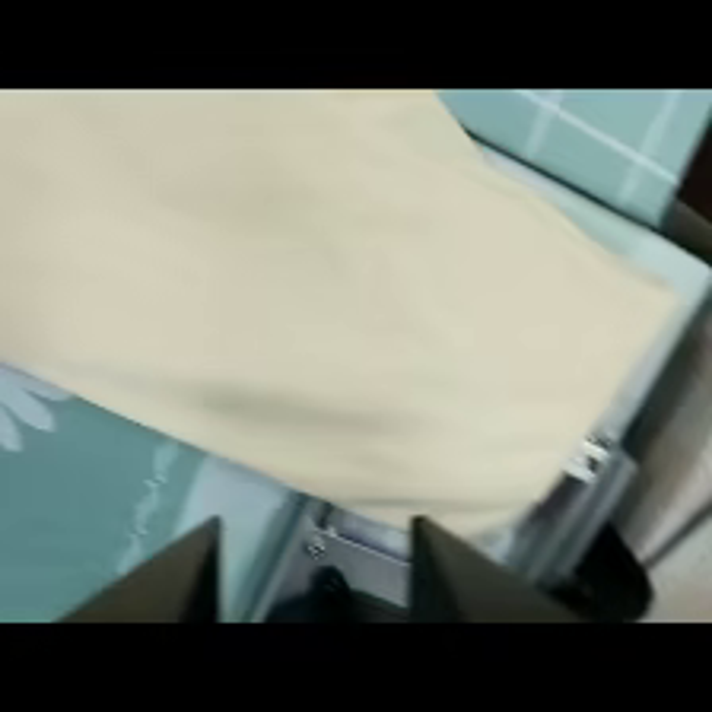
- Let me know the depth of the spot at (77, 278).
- ~0.356 meters
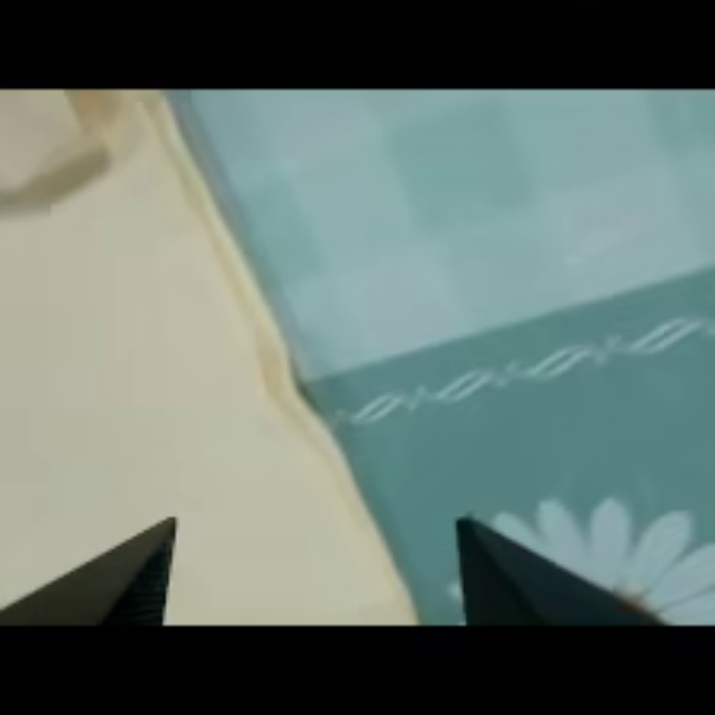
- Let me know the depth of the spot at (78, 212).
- ~0.305 meters
